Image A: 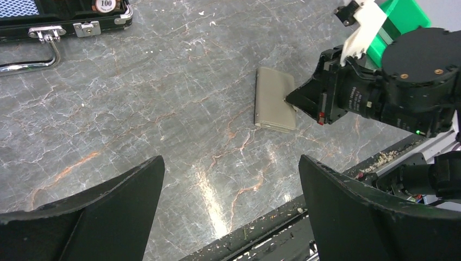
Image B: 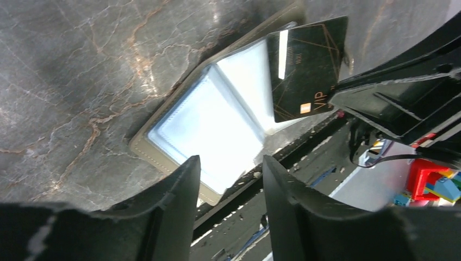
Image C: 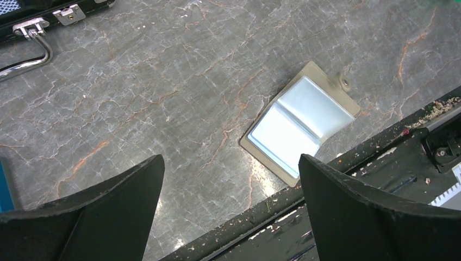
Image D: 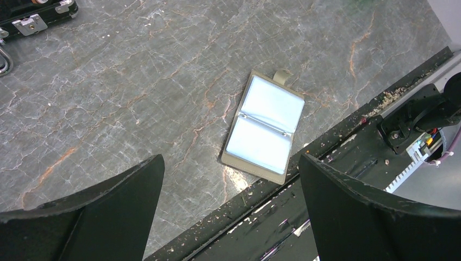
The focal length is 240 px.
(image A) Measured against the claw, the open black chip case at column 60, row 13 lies left.
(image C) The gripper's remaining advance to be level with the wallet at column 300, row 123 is 14.7 cm.
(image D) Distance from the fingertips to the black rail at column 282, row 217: 24.8 cm.
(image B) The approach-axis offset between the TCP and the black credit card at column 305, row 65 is 6.8 cm.
